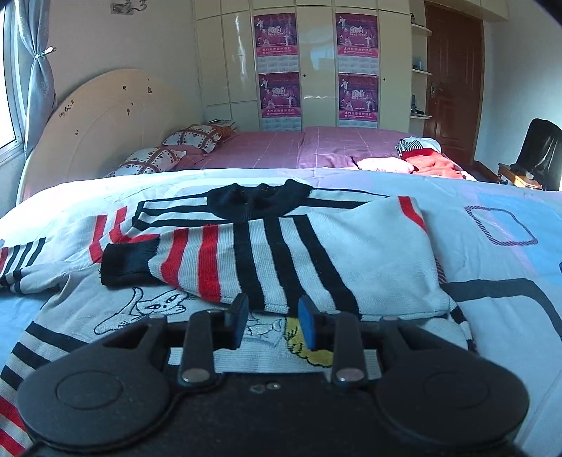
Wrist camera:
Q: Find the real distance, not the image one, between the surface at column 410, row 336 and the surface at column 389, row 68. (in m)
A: 2.744 meters
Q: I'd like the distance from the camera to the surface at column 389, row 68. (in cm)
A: 195.6 centimeters
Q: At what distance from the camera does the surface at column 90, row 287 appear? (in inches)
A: 9.8 inches
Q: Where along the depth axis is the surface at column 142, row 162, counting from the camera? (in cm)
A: 114.7 centimeters
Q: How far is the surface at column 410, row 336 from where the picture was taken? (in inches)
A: 3.0 inches
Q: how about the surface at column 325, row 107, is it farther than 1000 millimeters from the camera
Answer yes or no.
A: Yes
